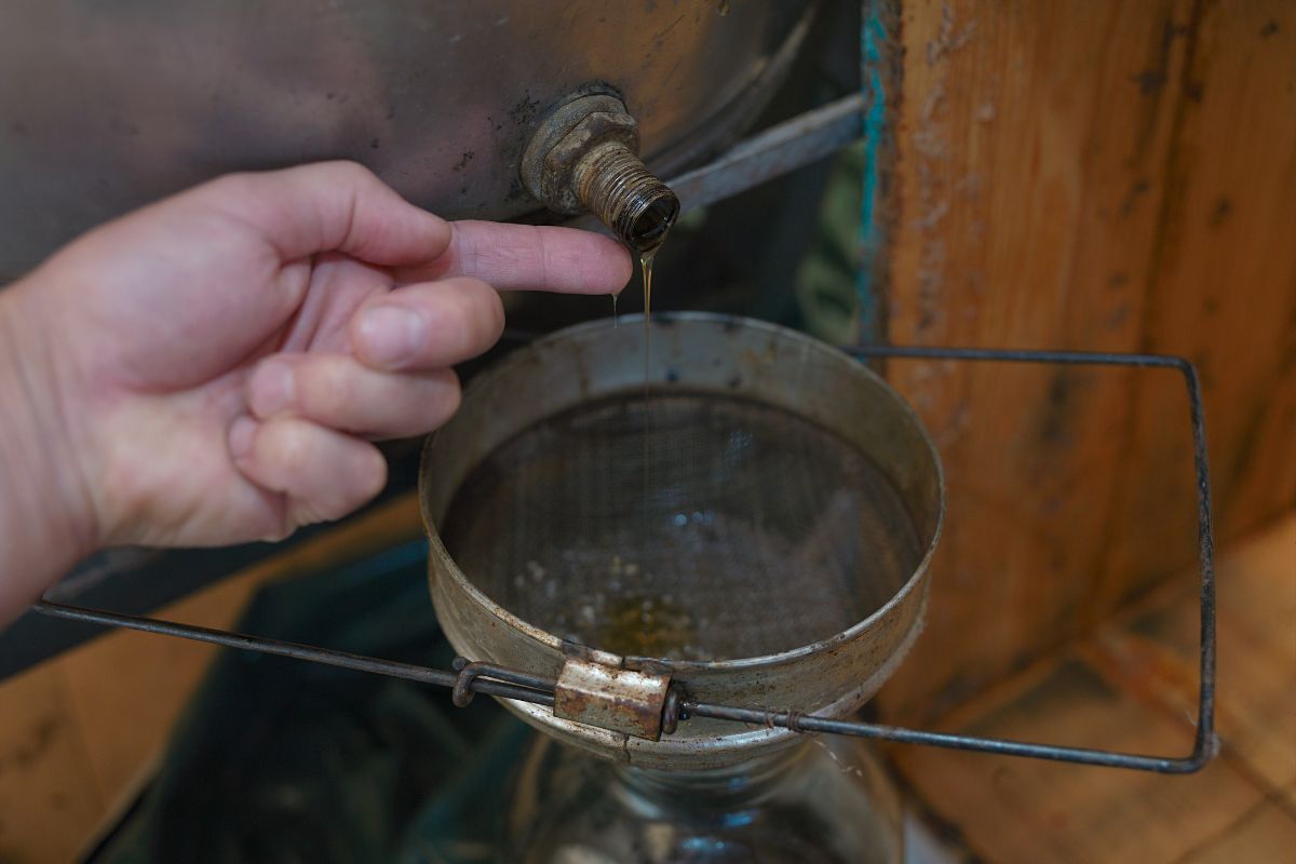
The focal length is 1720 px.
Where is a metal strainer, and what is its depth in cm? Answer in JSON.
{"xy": [685, 524], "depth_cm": 67.9}
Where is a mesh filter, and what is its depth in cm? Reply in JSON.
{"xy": [680, 528], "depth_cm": 67.9}
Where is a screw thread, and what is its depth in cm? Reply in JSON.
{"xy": [624, 196], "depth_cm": 50.4}
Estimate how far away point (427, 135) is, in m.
0.500
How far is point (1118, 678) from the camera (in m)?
0.875
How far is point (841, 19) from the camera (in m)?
0.678
